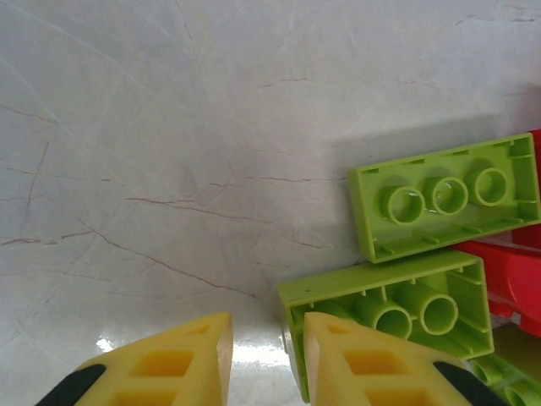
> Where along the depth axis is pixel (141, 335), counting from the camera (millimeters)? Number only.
113
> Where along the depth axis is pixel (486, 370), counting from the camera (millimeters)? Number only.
119
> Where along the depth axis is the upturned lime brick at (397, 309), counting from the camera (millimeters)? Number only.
103
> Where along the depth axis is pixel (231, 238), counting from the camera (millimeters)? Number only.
115
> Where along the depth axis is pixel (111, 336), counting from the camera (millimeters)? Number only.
112
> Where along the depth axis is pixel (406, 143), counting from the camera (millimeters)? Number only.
121
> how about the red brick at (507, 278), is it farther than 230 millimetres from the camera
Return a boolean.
False
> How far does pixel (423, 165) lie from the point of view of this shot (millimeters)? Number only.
111
